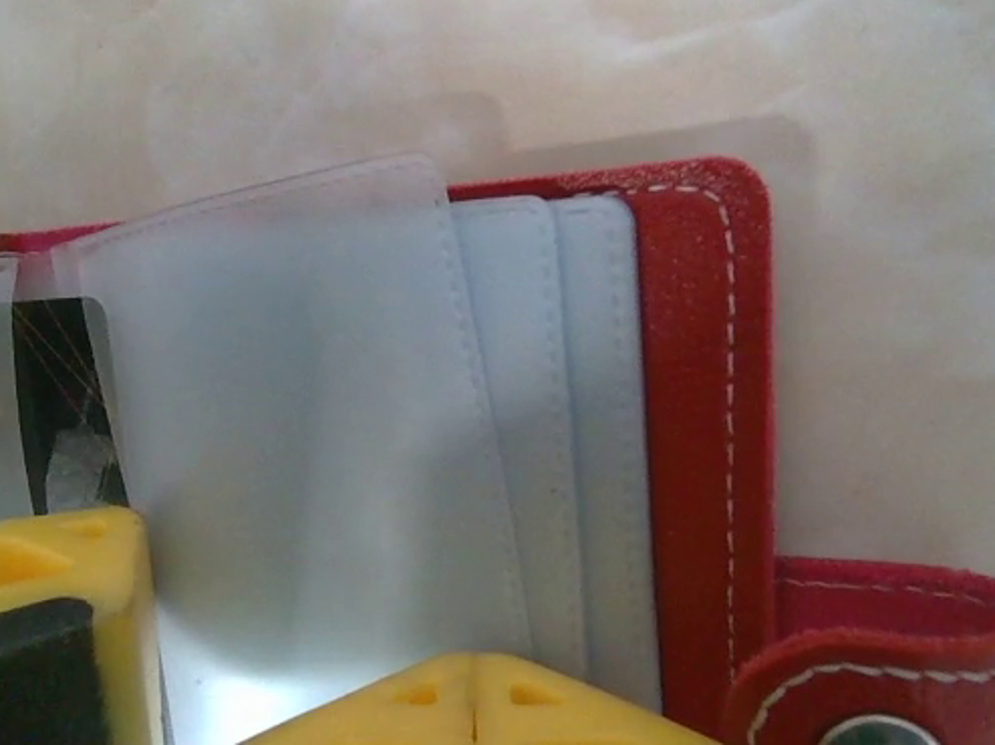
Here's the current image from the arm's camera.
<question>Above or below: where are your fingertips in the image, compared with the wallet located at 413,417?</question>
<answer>below</answer>
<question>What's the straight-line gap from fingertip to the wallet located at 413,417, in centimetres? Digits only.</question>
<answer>3</answer>
